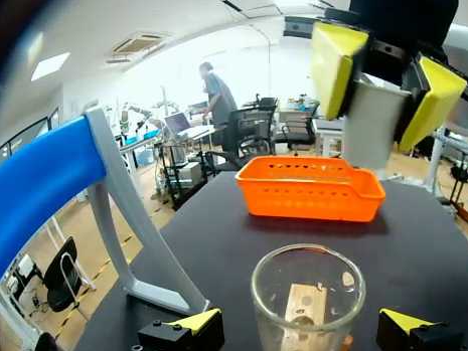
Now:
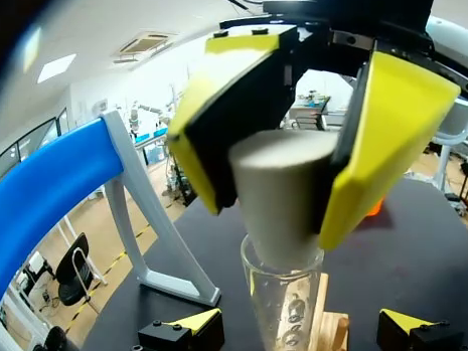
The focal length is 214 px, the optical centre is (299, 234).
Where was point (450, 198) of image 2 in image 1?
[442, 202]
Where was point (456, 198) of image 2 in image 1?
[447, 202]
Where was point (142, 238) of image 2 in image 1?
[127, 246]
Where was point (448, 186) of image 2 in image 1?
[438, 190]
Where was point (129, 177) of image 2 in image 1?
[112, 181]
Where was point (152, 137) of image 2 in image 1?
[142, 139]
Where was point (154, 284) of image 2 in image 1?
[141, 294]
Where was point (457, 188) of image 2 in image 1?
[447, 192]
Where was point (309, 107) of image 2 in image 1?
[299, 110]
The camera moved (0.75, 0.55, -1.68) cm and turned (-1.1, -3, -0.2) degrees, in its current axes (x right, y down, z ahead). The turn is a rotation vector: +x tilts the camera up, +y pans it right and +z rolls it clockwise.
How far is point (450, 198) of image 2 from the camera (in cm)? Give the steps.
In image 1: (442, 202)
Lens distortion: too large to triangulate
Depth by eye ≈ 188.1 cm
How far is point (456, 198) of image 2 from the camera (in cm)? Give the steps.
In image 1: (447, 202)
Lens distortion: too large to triangulate
Depth by eye ≈ 186.8 cm
